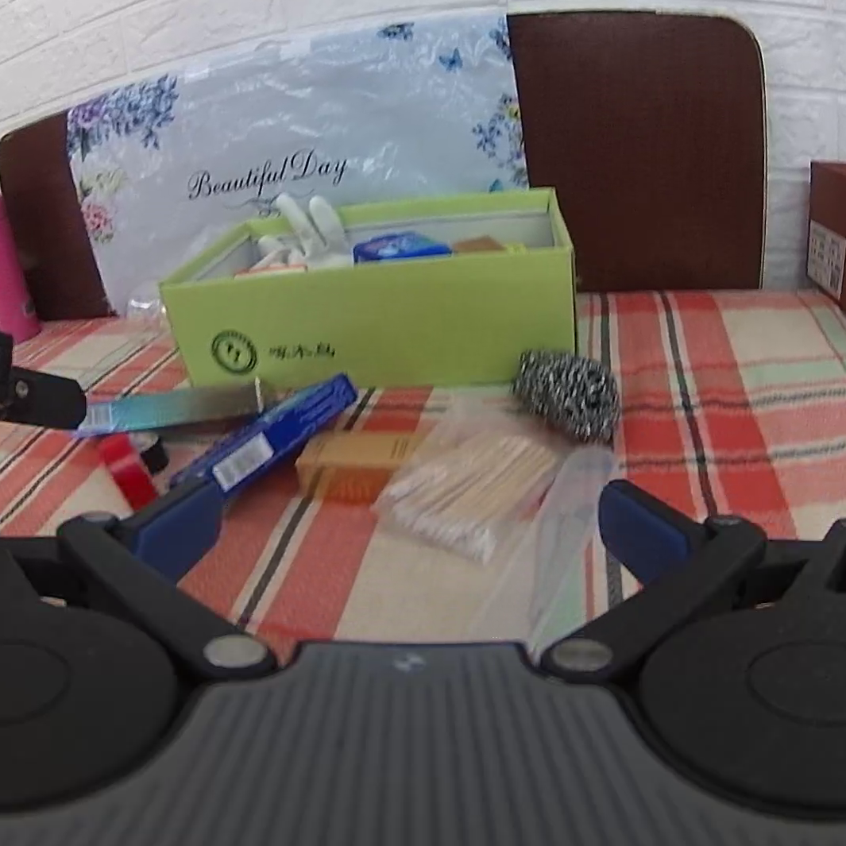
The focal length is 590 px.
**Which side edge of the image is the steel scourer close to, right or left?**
right

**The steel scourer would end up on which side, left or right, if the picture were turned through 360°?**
right

